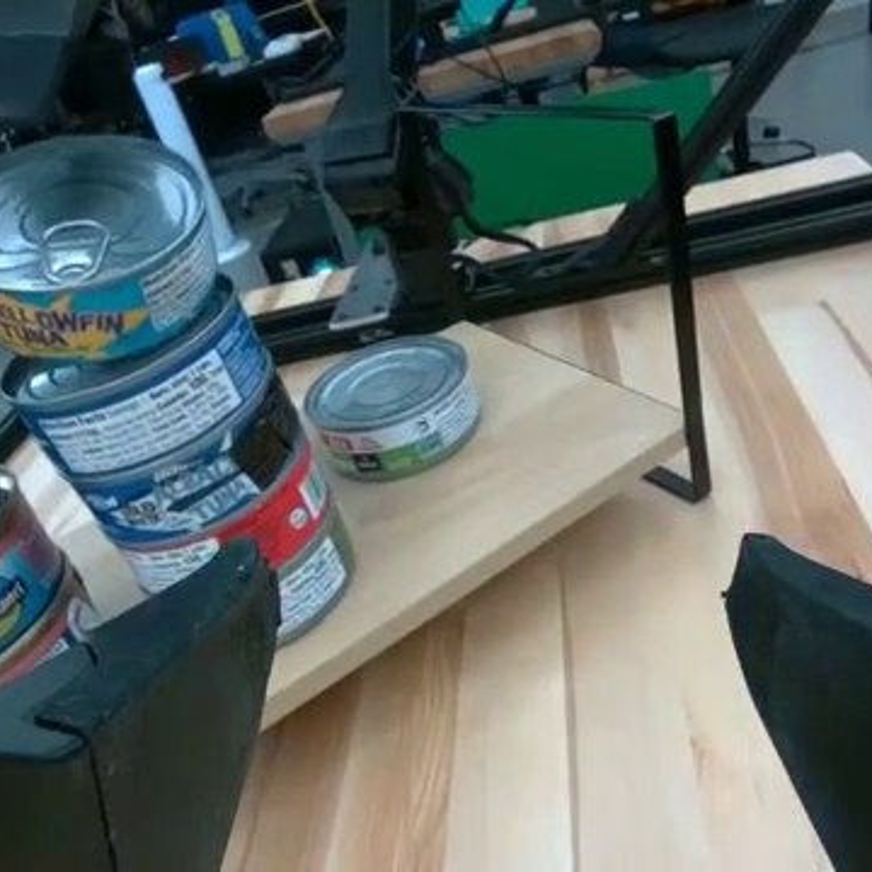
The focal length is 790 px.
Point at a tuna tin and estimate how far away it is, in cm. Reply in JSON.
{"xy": [391, 403], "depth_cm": 37.6}
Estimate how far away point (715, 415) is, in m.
0.427
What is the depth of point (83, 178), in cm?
24.2
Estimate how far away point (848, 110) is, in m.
2.894
